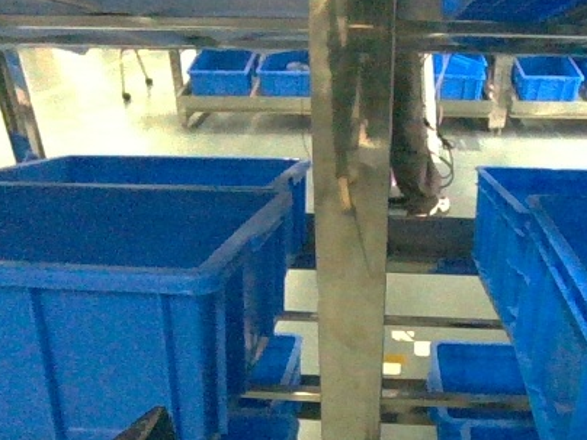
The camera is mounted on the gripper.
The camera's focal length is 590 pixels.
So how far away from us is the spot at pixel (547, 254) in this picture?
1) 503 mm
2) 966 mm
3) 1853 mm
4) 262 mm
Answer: 1
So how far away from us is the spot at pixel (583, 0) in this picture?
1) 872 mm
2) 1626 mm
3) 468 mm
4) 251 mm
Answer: 3
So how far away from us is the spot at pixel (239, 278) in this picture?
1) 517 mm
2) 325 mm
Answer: 1
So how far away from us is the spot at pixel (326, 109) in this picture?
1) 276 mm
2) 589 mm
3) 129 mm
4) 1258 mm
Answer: 1
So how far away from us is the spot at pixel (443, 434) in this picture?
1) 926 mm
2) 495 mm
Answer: 1
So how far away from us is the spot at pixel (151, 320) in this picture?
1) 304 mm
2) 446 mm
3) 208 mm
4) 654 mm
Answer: 2
